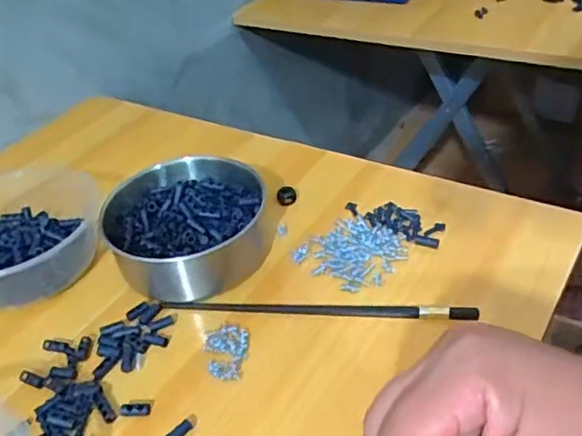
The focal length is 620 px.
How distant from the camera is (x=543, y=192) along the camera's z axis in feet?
3.92

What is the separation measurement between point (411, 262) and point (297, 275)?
0.290 feet

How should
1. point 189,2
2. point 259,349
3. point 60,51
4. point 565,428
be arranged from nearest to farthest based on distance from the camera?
point 565,428 < point 259,349 < point 60,51 < point 189,2

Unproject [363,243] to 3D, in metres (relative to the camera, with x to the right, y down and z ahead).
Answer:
(0.058, 0.021, 0.491)

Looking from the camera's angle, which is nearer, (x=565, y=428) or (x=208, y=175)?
(x=565, y=428)

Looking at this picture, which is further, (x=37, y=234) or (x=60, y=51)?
(x=60, y=51)

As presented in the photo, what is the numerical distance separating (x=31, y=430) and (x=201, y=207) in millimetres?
209

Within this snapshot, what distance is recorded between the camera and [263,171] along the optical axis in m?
0.59

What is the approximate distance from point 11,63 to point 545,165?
944 mm

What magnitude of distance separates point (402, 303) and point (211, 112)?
51.3 centimetres

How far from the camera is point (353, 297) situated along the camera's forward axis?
44.9cm

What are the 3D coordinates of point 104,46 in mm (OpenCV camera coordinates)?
(-218, -200, 720)

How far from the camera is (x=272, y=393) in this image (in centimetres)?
39.6

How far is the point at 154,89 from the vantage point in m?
0.79

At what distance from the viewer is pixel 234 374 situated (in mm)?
408

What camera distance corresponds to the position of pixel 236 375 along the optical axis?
1.338 ft

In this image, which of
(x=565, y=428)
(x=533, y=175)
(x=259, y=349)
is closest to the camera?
(x=565, y=428)

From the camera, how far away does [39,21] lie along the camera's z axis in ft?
2.15

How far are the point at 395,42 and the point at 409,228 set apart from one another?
359 mm

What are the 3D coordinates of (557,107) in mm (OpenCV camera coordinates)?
(526, -219, 1215)

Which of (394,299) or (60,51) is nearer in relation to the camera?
(394,299)

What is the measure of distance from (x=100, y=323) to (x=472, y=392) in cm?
31.5

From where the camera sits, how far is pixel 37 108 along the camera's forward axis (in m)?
0.68
